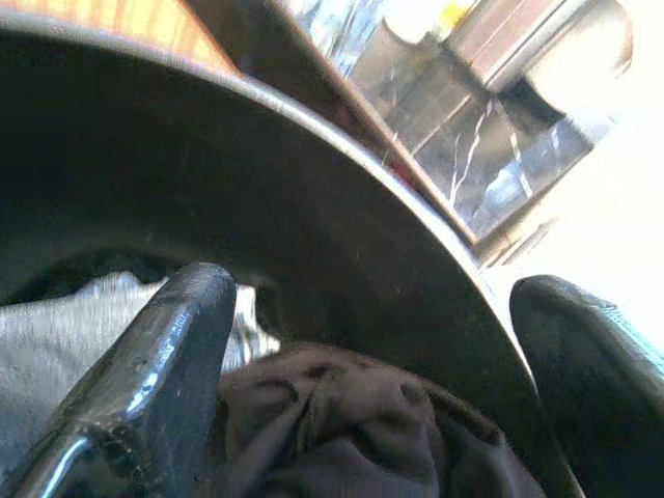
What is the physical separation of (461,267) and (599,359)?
14.3 cm

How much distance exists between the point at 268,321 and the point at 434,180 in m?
0.214

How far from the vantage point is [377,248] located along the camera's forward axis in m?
0.236

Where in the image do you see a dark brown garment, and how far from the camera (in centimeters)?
[342,425], 14.0 centimeters

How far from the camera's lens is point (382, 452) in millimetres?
130

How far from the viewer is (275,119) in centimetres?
20.0

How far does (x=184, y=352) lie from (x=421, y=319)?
0.182m

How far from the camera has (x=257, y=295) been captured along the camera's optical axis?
12.12 inches

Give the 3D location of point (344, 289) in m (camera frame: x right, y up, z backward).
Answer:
(0.005, -0.026, -0.264)

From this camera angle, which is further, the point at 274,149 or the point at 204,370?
the point at 274,149

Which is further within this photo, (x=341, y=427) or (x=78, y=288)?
(x=78, y=288)

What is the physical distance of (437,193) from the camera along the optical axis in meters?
0.408

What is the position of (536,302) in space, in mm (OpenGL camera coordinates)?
(43, -12, -91)

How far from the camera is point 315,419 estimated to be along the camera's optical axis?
15.1 centimetres

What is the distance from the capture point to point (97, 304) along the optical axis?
0.246m

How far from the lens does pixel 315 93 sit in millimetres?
456

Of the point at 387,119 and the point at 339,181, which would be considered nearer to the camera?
the point at 339,181

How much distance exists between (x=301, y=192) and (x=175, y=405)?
0.578 ft
